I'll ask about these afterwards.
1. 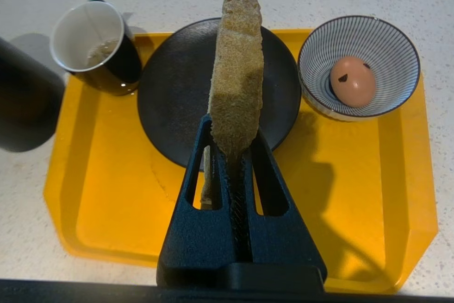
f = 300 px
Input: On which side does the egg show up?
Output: right
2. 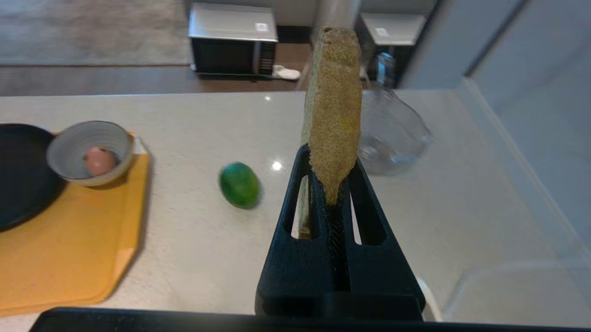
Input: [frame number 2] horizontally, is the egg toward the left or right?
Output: left
